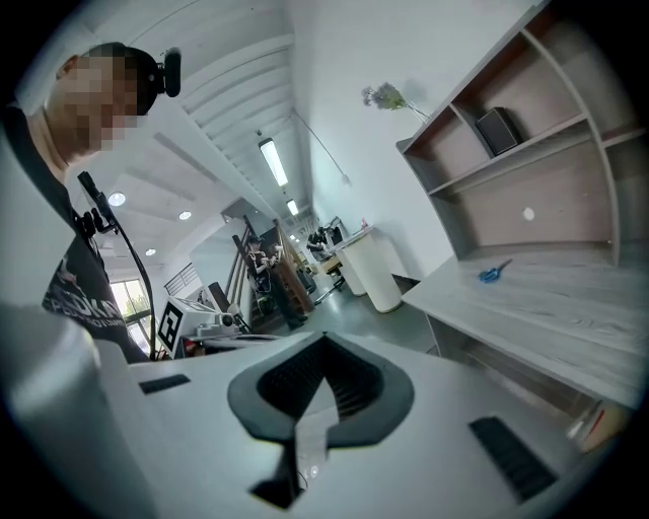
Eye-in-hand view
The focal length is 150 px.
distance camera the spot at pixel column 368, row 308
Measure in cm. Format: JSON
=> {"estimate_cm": 148.8}
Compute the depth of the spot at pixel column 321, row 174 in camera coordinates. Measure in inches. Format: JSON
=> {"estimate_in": 79.0}
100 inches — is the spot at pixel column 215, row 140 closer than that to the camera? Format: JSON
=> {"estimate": true}
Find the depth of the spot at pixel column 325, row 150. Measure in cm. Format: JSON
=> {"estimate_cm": 145.2}
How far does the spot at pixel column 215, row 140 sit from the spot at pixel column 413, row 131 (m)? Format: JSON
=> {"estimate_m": 1.935}
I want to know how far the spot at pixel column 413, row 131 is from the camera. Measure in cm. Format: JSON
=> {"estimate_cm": 49.2}
